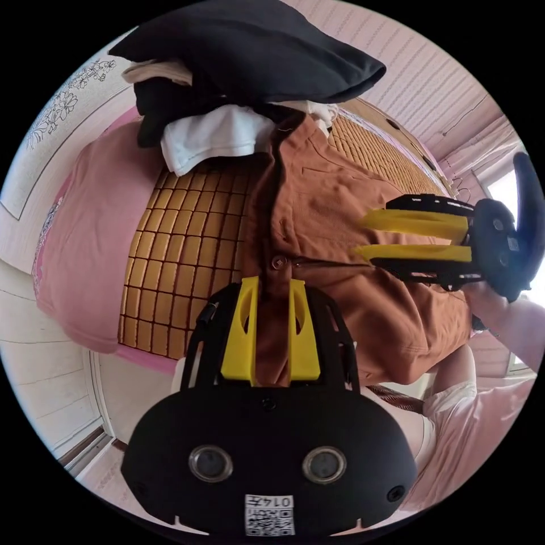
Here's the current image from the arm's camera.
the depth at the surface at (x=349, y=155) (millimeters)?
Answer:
Roughly 305 mm.
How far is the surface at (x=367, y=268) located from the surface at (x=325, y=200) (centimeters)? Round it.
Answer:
Roughly 12 cm.
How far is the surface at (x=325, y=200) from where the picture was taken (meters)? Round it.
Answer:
Roughly 0.22 m.
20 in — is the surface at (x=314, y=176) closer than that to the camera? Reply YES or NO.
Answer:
YES.
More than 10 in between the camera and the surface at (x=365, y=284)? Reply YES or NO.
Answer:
NO.
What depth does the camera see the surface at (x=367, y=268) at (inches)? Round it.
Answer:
Roughly 8 in.
